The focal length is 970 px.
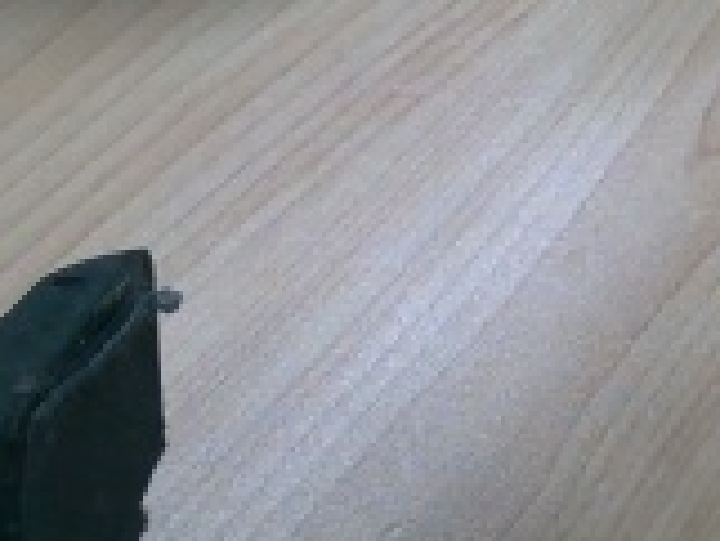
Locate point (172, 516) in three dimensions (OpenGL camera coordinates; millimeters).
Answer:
(-26, -34, -136)

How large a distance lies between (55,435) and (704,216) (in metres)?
0.117

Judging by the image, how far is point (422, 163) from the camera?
0.558 ft

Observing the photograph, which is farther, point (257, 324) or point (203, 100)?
point (203, 100)

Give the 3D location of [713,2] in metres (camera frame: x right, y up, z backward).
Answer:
(0.069, 0.052, -0.187)

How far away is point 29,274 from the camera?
0.164 meters

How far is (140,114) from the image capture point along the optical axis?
0.184 metres

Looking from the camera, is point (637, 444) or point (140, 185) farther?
point (140, 185)

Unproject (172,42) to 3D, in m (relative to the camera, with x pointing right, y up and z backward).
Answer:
(-0.038, 0.046, -0.195)

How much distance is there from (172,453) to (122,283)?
0.055m

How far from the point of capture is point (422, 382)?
0.476 ft

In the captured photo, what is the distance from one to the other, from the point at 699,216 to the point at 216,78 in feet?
0.304

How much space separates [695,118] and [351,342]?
7.4 centimetres

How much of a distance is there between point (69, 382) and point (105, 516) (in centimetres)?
1.5

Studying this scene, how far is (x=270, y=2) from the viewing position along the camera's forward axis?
20.0 centimetres

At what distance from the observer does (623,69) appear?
17.9 centimetres

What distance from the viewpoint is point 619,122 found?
0.171 m

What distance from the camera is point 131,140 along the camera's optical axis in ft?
0.592

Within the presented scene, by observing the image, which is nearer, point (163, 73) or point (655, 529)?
point (655, 529)

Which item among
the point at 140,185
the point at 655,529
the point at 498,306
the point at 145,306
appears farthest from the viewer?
the point at 140,185

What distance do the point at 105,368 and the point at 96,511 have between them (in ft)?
0.040

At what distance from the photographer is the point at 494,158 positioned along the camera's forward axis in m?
0.169

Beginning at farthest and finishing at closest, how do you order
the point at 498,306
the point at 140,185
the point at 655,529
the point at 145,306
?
the point at 140,185
the point at 498,306
the point at 655,529
the point at 145,306
